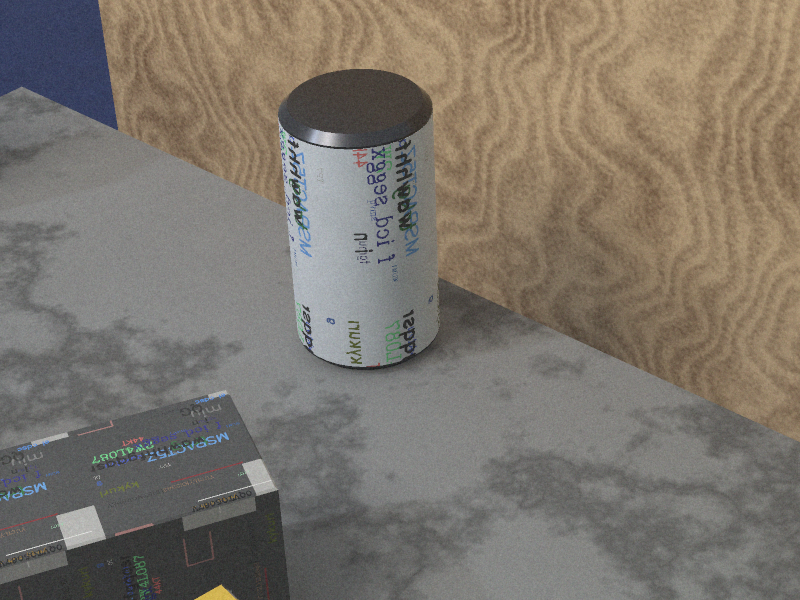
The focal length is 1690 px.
camera-to-can seen at column 361, row 216 distance: 71cm
more distant: the spot at column 152, row 182 or the spot at column 367, row 351: the spot at column 152, row 182
the spot at column 551, row 319 → the can seen at column 361, row 216 length: 21cm
Euclidean distance the spot at column 367, row 351 to the spot at column 376, row 303: 3cm
closer to viewer the spot at column 551, row 319 vs the spot at column 318, row 307: the spot at column 318, row 307
the spot at column 562, row 252-the spot at column 402, row 478 closer to camera: the spot at column 402, row 478
the spot at column 376, row 303 observed depth: 74cm
